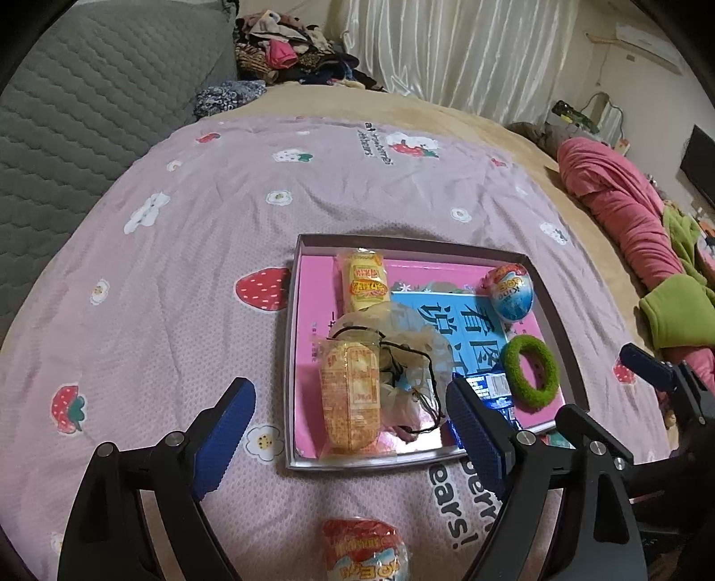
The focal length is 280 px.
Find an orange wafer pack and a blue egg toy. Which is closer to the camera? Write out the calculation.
Orange wafer pack: at (351, 395), depth ≈ 18.0 cm
Blue egg toy: at (511, 291), depth ≈ 25.8 cm
Comparison: 18.0 < 25.8
Closer: orange wafer pack
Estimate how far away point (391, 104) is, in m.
0.895
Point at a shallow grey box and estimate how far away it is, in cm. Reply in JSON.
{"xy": [293, 313], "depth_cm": 24.4}
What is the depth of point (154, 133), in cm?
52.0
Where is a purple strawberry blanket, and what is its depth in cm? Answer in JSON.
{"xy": [200, 268], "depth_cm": 27.4}
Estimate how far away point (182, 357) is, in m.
0.213
